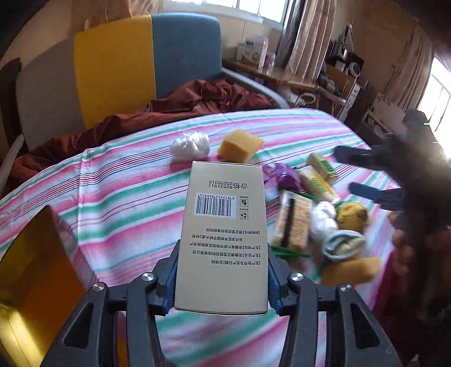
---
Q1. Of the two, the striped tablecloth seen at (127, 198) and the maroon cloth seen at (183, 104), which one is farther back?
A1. The maroon cloth.

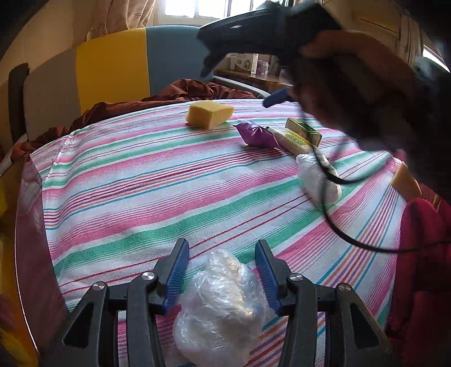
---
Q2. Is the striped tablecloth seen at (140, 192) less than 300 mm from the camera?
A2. Yes.

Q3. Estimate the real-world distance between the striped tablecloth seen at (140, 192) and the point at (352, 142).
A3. 505 mm.

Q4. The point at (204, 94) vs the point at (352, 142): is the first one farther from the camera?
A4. Yes.

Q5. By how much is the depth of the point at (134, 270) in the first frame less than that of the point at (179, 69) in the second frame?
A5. 552 mm.

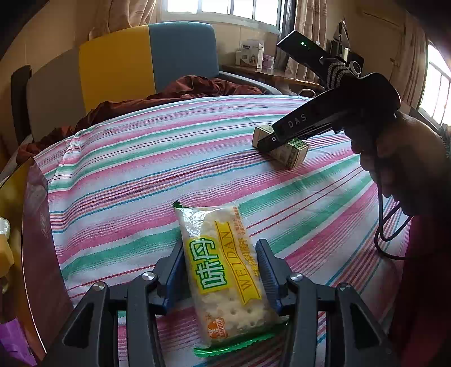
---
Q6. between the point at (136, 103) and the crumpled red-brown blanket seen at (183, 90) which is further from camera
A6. The crumpled red-brown blanket seen at (183, 90).

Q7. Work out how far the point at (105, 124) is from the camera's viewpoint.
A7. 286 mm.

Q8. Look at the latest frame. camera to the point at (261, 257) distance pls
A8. 97 mm.

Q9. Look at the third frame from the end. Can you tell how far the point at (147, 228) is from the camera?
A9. 203 mm.

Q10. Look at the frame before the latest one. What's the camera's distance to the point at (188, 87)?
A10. 521 mm.

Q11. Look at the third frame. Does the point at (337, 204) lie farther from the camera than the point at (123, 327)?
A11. Yes.

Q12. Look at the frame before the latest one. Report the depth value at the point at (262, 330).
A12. 83 mm.

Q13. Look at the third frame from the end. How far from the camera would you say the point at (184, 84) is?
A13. 477 mm.

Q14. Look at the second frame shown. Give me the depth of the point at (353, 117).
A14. 76 mm.

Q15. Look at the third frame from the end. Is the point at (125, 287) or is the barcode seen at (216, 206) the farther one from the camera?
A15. The barcode seen at (216, 206).

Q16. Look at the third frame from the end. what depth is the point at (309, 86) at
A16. 901 mm.

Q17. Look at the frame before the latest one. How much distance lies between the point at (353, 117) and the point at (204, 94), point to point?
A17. 609 mm.

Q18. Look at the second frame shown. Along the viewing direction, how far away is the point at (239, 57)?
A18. 981 mm.

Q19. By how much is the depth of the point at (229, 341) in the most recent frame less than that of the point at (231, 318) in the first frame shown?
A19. 85 mm.

